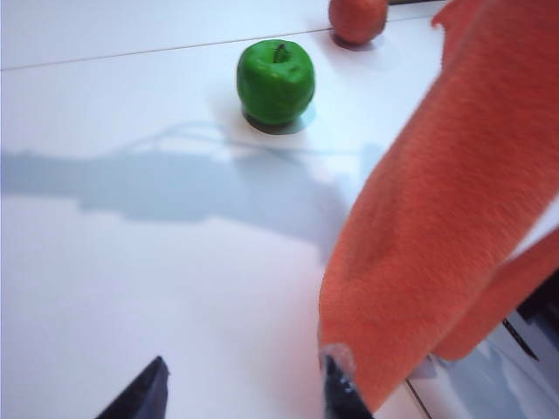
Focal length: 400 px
To grasp the green apple @ (274, 79), what opening width is needed (meters)?
0.076
Give an estimate of the distance between the green apple @ (274, 79) and the orange fruit @ (357, 17). (Unit: meters)
0.180
When you look at this picture and think about how far things are from the camera, which would you say is nearer, the orange fruit @ (357, 17) or the green apple @ (274, 79)?
green apple
